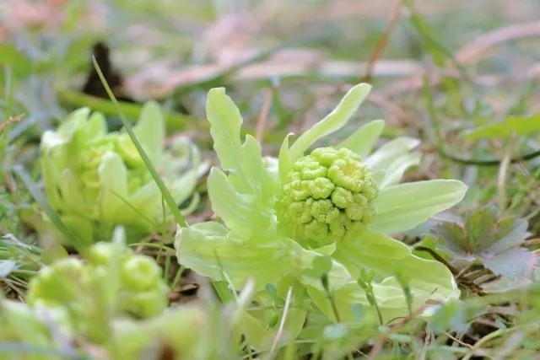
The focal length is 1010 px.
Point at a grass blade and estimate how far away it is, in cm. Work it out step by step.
Position in the image: (143, 153)
Opposite edges: (92, 56), (185, 227)
Size in pixels = √((185 - 92)² + (227 - 56)²) = 195 px
True size ≈ 5.6 cm
Distance = focal length · true size / size in pixels = 1010 · 5.6 / 195 = 29.0 cm
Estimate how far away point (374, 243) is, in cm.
28.9
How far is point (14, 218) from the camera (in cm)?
33.3
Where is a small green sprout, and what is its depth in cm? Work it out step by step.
Position in the image: (115, 173)
Opposite edges: (44, 174), (207, 168)
Size in pixels = √((207 - 44)² + (174 - 168)²) = 163 px
True size ≈ 5.4 cm
Distance = focal length · true size / size in pixels = 1010 · 5.4 / 163 = 33.5 cm
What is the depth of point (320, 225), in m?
0.278
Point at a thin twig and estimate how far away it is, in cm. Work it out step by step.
Position in the image: (282, 322)
Opposite edges: (271, 357), (292, 287)
Size in pixels = √((292 - 271)² + (357 - 287)²) = 73 px
True size ≈ 1.9 cm
Distance = focal length · true size / size in pixels = 1010 · 1.9 / 73 = 26.3 cm
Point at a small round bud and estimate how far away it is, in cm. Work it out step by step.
Position in the image: (326, 196)
Opposite edges: (285, 231), (363, 163)
Size in pixels = √((363 - 285)² + (231 - 163)²) = 103 px
True size ≈ 2.8 cm
Distance = focal length · true size / size in pixels = 1010 · 2.8 / 103 = 27.5 cm
